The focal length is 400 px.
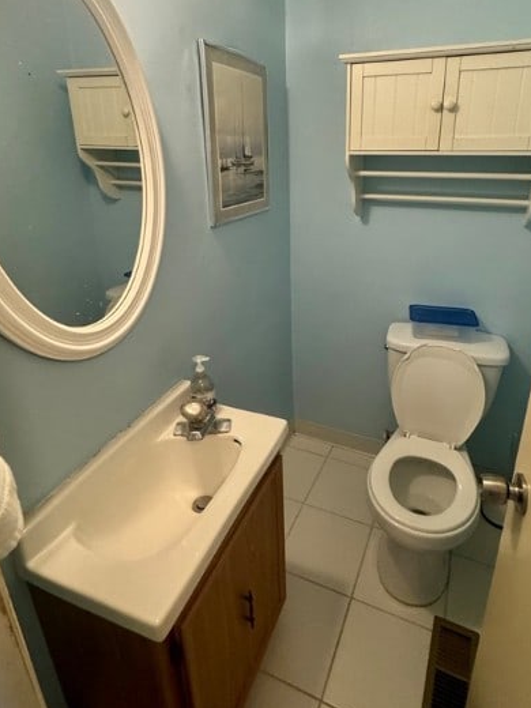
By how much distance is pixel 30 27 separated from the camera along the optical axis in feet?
2.31

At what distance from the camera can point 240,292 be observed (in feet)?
5.01

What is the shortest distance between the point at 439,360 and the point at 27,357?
4.39 ft

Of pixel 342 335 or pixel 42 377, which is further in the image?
pixel 342 335

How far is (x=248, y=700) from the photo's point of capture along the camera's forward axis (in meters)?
1.35

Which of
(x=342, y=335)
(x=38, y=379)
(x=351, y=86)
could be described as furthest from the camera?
(x=342, y=335)

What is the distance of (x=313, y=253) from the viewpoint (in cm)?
182

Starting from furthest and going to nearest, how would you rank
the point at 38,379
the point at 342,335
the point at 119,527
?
the point at 342,335
the point at 119,527
the point at 38,379

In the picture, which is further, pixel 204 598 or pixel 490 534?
pixel 490 534

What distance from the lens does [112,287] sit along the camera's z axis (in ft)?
3.24

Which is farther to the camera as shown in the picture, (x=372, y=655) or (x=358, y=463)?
(x=358, y=463)

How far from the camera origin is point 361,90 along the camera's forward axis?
128 centimetres

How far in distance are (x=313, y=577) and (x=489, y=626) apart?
2.70 feet

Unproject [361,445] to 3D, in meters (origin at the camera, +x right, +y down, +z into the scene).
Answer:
(0.52, 0.45, 2.16)

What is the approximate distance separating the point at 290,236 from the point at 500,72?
3.40 feet

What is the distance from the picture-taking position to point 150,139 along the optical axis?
959 millimetres

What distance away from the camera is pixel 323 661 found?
142cm

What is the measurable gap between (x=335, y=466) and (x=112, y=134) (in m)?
1.77

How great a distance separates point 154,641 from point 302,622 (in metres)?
0.87

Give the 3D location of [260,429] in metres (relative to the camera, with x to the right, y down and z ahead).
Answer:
(-0.01, 0.19, 1.14)

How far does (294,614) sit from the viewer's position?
1.54 metres

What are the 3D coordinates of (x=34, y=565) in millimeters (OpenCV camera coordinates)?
(-429, 382, 875)

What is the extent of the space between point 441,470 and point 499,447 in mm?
435
